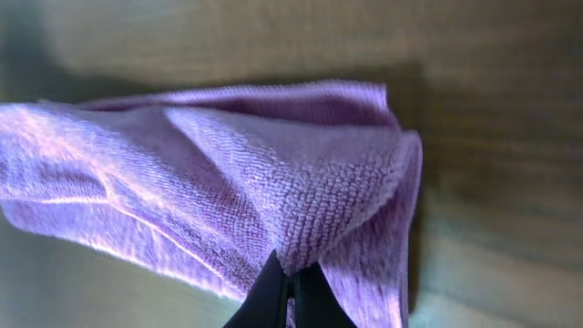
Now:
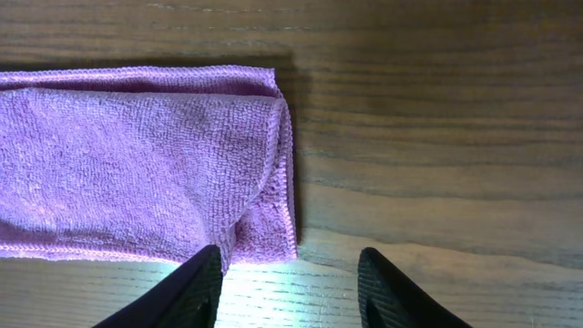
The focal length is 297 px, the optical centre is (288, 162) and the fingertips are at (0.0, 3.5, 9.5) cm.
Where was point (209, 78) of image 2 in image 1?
[307, 98]
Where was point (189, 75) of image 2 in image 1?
[286, 94]
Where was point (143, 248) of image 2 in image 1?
[222, 264]
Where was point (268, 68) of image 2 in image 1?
[378, 84]
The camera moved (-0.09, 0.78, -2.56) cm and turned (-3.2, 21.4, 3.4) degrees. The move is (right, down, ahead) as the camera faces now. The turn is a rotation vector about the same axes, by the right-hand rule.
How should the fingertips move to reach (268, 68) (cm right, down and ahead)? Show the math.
In image 1: (378, 84)
Lens distortion: small
Without the rotation = (378, 84) rotated by (3.2, -21.4, -3.4) degrees = (260, 67)
Parallax in x = 260 - 268 = -8 px, too small to triangulate
Depth by eye ~ 14.0 cm
Right of the camera = (x - centre x) * depth / focal length = (268 - 288) * 14.0 / 297 = -0.9 cm
Down from the camera = (y - centre y) * depth / focal length = (68 - 162) * 14.0 / 297 = -4.4 cm
From the fingertips = (right, down, depth) - fingertips = (-0.9, -4.4, 14.0) - (0.0, 3.5, 9.5) = (-0.9, -7.9, 4.5) cm
Is that point where the fingertips would close? no
